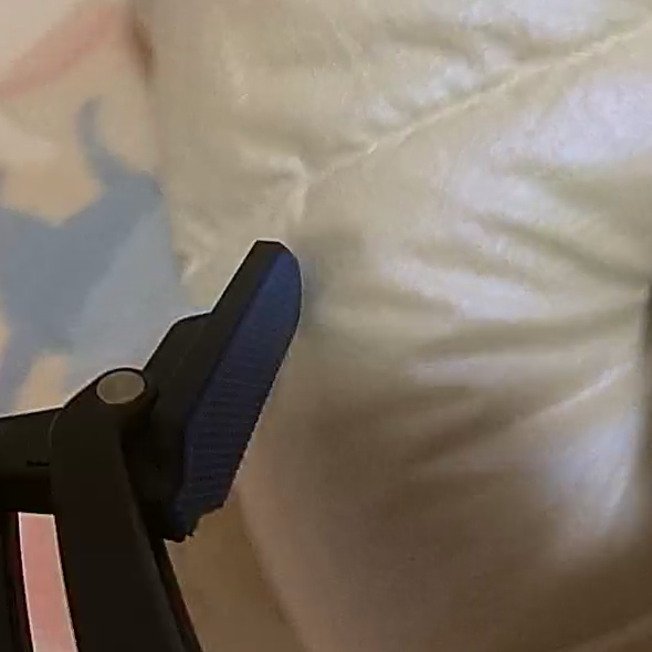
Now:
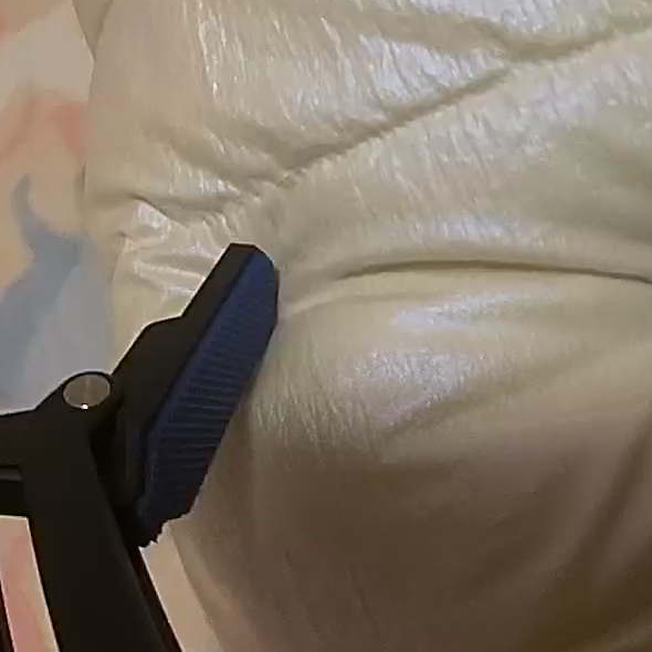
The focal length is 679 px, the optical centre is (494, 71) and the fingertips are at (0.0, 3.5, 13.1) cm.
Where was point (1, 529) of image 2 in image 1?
[27, 526]
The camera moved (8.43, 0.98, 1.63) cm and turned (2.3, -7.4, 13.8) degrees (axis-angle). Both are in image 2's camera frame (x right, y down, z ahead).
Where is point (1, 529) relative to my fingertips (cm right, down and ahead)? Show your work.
Match in image 1: (27, 526)
Lens distortion: too large to triangulate
Estimated depth ≈ 14.9 cm
Right of the camera ≈ -17.5 cm
Down from the camera ≈ 16.3 cm
Offset = (right, down, depth) - fingertips = (-17.5, 16.3, 14.9) - (0.0, 3.5, 13.1) = (-17.5, 12.8, 1.8) cm
Between the fingers? no
